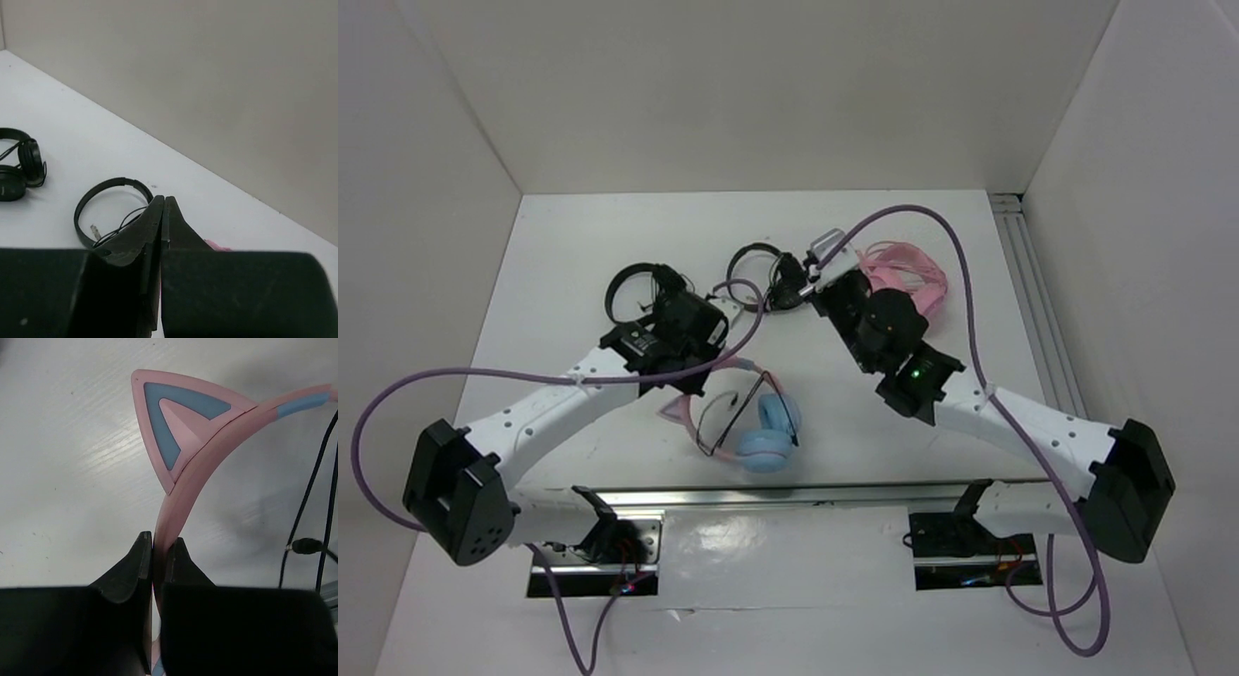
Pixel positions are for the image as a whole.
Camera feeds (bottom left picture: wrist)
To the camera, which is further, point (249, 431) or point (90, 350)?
point (90, 350)

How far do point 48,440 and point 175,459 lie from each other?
0.582 ft

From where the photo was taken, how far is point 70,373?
229 millimetres

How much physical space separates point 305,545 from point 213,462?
6.99 inches

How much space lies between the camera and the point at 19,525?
0.948 feet

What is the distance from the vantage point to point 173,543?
127mm

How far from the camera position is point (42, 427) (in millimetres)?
248

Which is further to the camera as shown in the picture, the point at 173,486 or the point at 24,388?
the point at 24,388

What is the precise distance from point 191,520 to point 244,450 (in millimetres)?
78

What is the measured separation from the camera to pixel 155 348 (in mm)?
213

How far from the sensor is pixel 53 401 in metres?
0.239

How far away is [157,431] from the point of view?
4.67 inches

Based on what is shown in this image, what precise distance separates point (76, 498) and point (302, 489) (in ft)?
0.678

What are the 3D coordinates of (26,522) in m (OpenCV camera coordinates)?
(-0.147, 0.016, 0.287)

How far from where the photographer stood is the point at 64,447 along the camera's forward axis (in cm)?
25.2

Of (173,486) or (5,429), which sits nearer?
(173,486)

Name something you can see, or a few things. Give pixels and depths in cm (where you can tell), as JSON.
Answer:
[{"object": "thin black cable", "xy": [332, 494]}, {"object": "cat ear", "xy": [171, 422], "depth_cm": 11.7}]

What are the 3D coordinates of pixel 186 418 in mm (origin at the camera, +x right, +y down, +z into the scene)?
(7, -37, 116)
